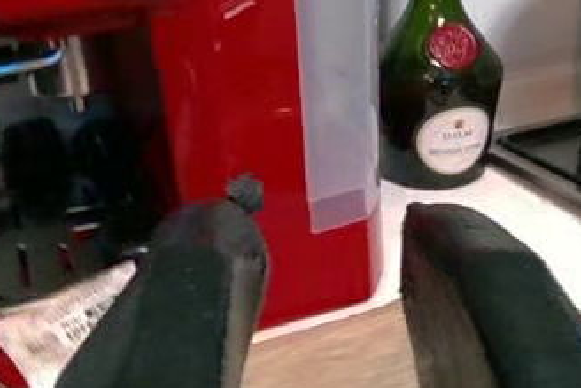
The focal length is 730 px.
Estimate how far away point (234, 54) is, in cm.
34.3
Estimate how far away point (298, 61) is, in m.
0.355
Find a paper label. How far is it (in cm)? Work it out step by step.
Location: (450, 140)
Opposite edges: (419, 152), (490, 129)
Size in the image = √((490 - 419)² + (152 - 129)²) = 75 px
True size ≈ 5.6 cm
Depth = focal length × true size / size in the image = 730 × 5.6 / 75 = 54.5 cm
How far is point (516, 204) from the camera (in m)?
0.517
